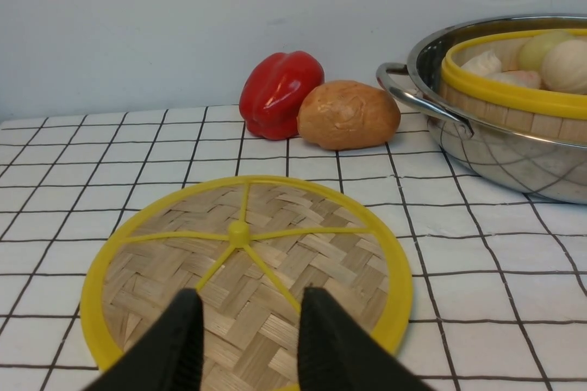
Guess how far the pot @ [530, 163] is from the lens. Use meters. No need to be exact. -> Close to 0.36 meters.
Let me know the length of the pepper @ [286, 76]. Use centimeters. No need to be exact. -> I make the pepper @ [286, 76] about 9 centimeters.
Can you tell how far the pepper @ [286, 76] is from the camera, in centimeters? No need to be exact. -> 45 centimeters.
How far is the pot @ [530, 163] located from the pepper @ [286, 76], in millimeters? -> Roughly 213 millimeters.
